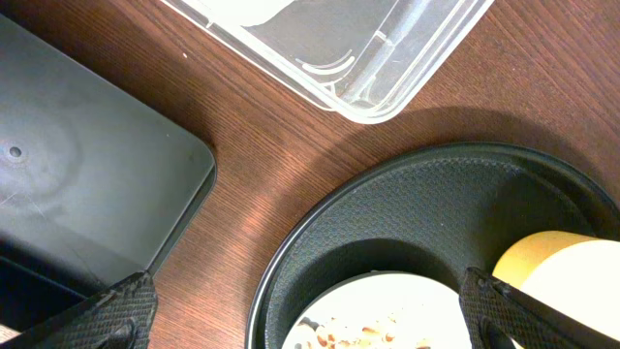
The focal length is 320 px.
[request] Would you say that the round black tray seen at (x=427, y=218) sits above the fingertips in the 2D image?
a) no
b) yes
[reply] b
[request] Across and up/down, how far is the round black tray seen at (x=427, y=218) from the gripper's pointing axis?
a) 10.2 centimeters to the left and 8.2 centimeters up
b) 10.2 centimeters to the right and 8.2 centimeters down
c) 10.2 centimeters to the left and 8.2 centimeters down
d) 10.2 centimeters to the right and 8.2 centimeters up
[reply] b
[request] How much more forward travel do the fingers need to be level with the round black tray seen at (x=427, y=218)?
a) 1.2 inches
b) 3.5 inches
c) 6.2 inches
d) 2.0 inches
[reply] c
